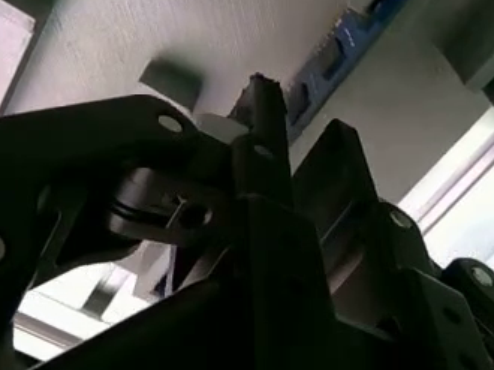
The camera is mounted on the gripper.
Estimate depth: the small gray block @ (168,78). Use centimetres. 16.9 centimeters
